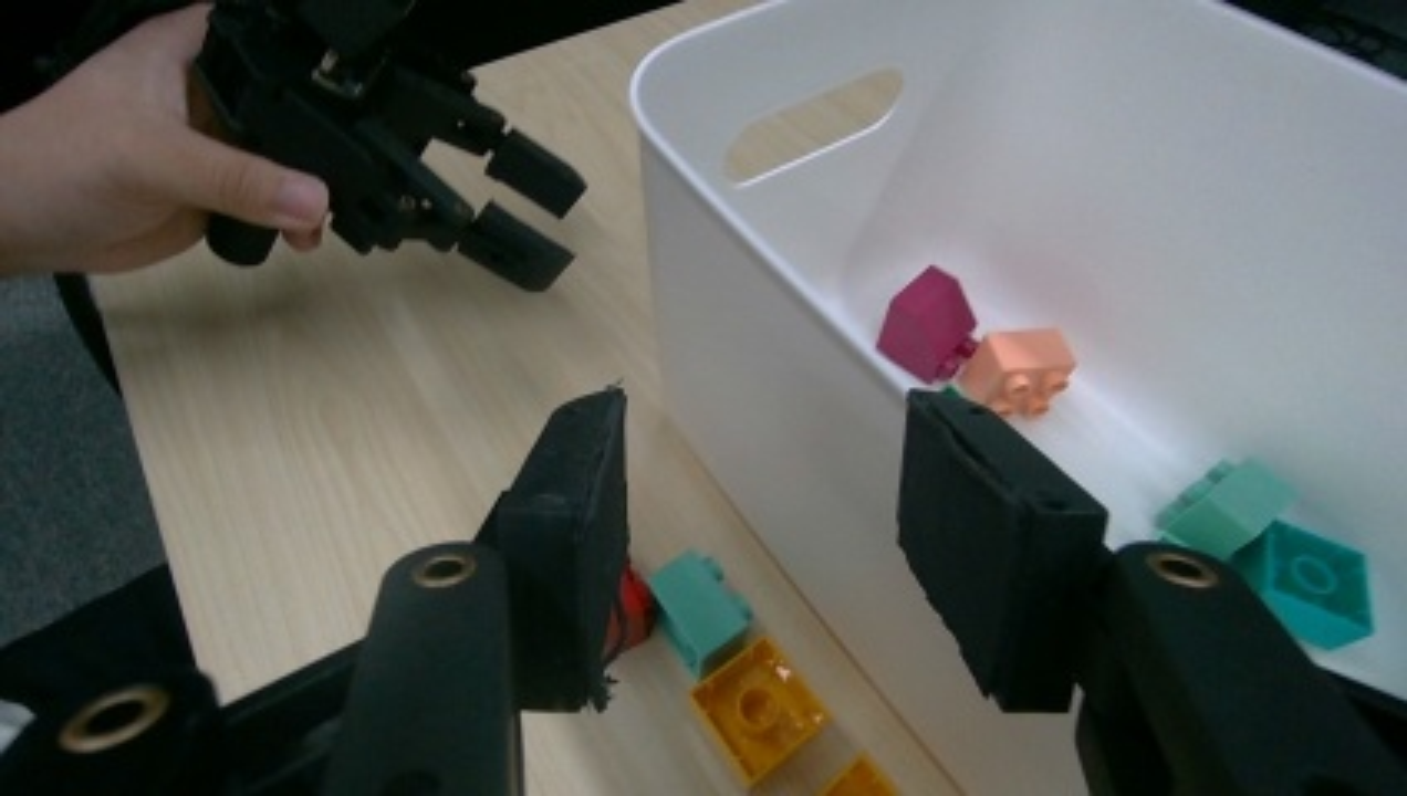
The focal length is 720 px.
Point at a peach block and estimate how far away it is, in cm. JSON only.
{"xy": [1017, 369], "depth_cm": 27.4}
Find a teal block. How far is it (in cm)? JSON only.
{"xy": [708, 605], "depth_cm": 22.6}
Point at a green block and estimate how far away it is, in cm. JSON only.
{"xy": [1222, 505], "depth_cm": 24.2}
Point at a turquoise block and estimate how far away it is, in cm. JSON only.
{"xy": [1319, 582], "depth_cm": 24.2}
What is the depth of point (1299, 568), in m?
0.245
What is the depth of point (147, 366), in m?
0.314
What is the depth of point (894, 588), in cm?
18.2
